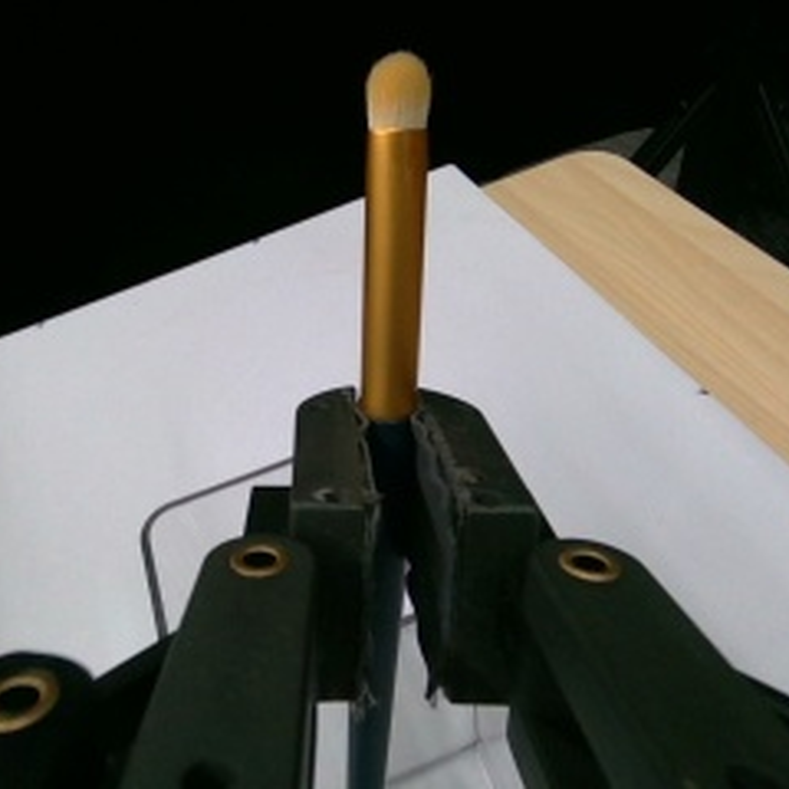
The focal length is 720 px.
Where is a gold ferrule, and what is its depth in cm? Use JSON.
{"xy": [396, 149], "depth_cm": 8.3}
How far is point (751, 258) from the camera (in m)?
0.356
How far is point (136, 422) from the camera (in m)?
0.327
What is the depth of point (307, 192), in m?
0.992
